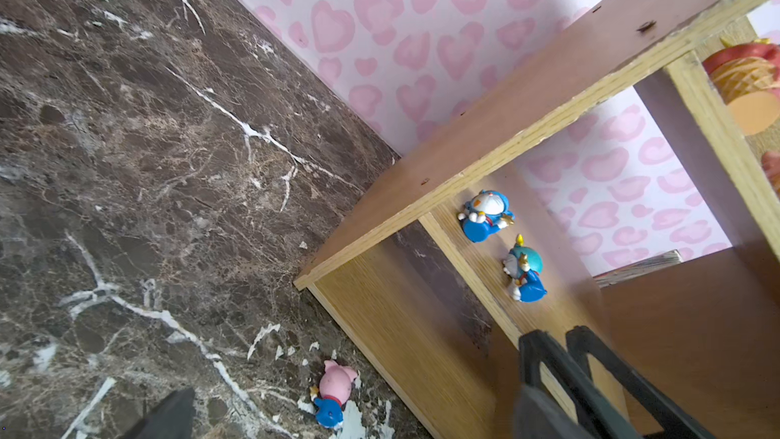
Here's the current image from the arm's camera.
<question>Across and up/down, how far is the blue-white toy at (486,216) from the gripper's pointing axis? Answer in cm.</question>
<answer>10.2 cm right, 3.3 cm down</answer>
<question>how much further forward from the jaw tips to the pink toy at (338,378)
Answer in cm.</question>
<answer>approximately 15.2 cm</answer>
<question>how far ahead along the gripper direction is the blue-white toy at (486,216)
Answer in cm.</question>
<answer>approximately 17.4 cm</answer>
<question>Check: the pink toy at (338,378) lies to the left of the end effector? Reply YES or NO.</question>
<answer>YES</answer>
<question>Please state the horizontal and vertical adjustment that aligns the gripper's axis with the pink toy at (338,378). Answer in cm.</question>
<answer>1.6 cm left, 17.8 cm down</answer>
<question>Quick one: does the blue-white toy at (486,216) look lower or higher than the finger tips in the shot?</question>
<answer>higher</answer>
